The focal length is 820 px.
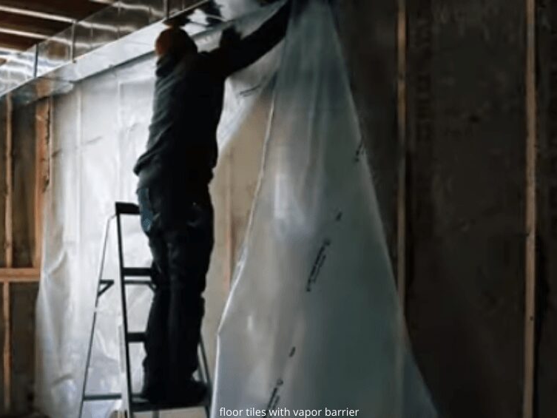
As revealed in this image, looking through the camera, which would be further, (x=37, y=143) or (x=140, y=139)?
(x=37, y=143)

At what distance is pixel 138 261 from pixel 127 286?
0.52ft

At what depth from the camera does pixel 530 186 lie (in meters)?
2.33

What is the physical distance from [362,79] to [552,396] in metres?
1.24

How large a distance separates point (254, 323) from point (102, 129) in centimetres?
206

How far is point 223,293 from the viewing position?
11.8 feet

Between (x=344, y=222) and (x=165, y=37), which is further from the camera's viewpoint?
(x=165, y=37)

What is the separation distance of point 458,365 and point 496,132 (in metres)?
0.72

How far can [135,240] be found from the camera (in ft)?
13.4

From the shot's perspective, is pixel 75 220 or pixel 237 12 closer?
pixel 237 12

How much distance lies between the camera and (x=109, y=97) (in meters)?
4.53

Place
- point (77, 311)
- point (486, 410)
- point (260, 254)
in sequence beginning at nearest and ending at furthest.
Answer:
point (486, 410)
point (260, 254)
point (77, 311)

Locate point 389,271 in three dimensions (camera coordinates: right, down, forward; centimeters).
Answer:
(37, 21, 274)

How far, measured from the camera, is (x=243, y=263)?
304 cm

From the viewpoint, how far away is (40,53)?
176 inches

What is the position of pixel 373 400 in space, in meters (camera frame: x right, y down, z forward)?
(0.31, 0.63, 2.70)

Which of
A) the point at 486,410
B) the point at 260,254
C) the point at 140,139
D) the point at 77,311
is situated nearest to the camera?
the point at 486,410

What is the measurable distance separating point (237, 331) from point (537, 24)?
4.90 feet

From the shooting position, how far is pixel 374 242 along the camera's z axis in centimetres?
277

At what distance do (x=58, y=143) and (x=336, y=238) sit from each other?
299cm

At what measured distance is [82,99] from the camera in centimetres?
491

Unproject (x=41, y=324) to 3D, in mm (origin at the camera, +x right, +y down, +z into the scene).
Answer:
(-1572, 766, 5474)

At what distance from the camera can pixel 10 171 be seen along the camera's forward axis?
5.67 m
